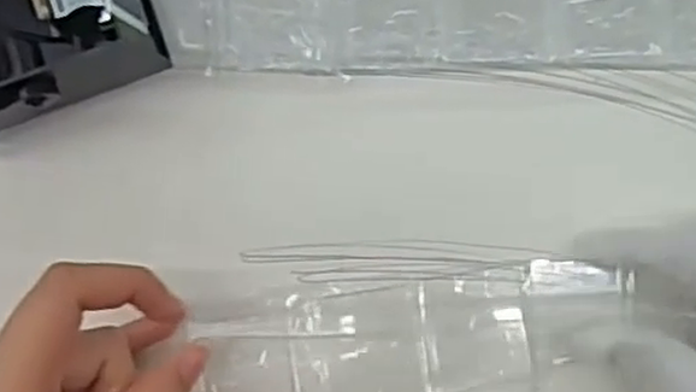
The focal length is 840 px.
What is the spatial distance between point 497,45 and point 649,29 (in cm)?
6.5

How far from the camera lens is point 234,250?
0.339 meters

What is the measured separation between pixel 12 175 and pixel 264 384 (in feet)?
0.401

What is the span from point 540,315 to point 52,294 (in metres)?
0.178

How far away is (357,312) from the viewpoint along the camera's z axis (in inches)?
13.17

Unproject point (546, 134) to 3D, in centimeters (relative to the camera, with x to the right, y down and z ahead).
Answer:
(8.3, -2.6, 34.2)

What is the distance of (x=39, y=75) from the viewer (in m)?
0.299

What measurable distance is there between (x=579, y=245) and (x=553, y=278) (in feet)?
0.059

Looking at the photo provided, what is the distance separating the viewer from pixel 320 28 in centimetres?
33.2

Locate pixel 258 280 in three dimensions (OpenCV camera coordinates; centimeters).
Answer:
(-3.4, 3.3, 33.8)

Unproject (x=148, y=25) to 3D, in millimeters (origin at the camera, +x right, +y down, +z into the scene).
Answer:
(-71, -62, 322)

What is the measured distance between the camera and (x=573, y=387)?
33.0cm

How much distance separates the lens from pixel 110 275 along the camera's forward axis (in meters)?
0.286

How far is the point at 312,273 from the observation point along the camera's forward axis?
13.39 inches

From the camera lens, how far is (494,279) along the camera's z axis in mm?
334

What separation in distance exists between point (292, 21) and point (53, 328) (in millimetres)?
139

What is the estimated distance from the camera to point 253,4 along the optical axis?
325mm
